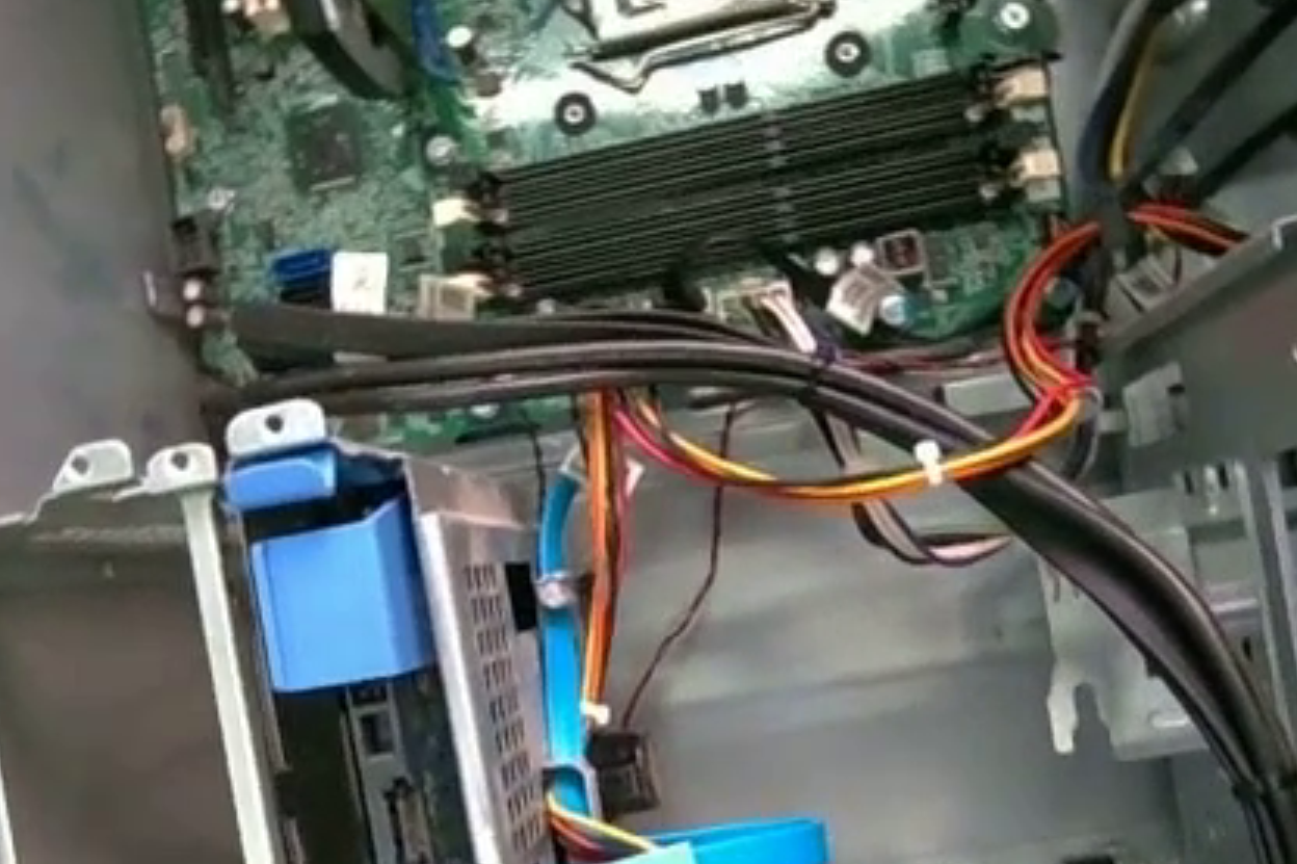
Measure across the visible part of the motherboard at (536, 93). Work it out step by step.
Physical span ~ 24.7 cm
Edge pixels: (160, 93), (1046, 93)
Span in pixels = 1046 - 160 = 886 px
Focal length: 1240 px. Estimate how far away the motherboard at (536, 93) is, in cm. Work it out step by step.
Distance from the camera = focal length * physical span / span in pixels = 1240 * 24.7 / 886 = 34.6 cm
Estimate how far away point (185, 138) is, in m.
0.353
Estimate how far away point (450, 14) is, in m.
0.346
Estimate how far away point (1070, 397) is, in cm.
26.7
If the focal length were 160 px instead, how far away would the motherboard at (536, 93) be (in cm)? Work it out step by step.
Distance from the camera = focal length * physical span / span in pixels = 160 * 24.7 / 886 = 4.5 cm
